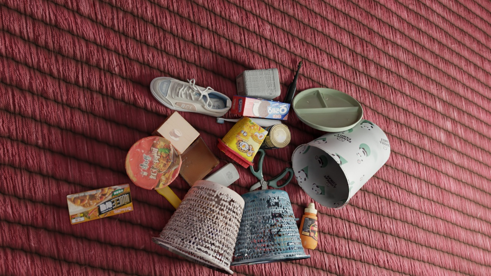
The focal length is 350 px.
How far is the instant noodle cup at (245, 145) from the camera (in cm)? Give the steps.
Opposite edges: (256, 123), (230, 158)
Actual size ≈ 12.8 cm
Size in the image = sqrt((256 - 230)^2 + (158 - 123)^2) = 44 px
Distance from the camera = focal length * actual size / size in the image = 350 * 12.8 / 44 = 101.8 cm
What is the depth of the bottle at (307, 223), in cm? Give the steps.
Opposite edges: (309, 202), (309, 249)
Actual size ≈ 15.2 cm
Size in the image = 249 - 202 = 47 px
Distance from the camera = focal length * actual size / size in the image = 350 * 15.2 / 47 = 113.2 cm
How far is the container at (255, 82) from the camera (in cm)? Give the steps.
Opposite edges: (236, 83), (280, 83)
Actual size ≈ 13.8 cm
Size in the image = 280 - 236 = 44 px
Distance from the camera = focal length * actual size / size in the image = 350 * 13.8 / 44 = 109.8 cm
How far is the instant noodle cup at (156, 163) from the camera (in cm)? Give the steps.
Opposite edges: (124, 162), (181, 162)
Actual size ≈ 15.1 cm
Size in the image = 181 - 124 = 57 px
Distance from the camera = focal length * actual size / size in the image = 350 * 15.1 / 57 = 92.7 cm
